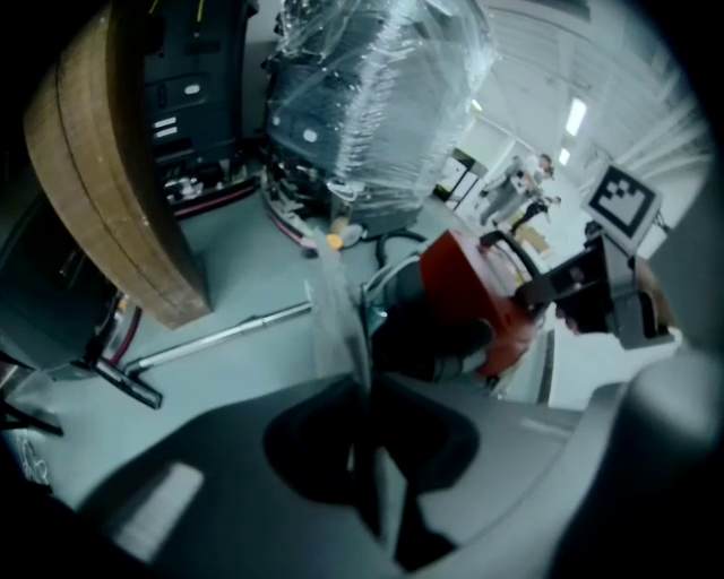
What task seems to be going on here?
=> Vacuuming the floor
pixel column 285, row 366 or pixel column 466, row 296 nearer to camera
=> pixel column 466, row 296
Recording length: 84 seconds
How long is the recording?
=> The recording is 84 seconds long.
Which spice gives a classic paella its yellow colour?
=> Saffron
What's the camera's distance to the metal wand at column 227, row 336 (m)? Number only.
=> 0.389
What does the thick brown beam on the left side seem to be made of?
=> It seems to be made of wood.
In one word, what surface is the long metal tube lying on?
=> Floor
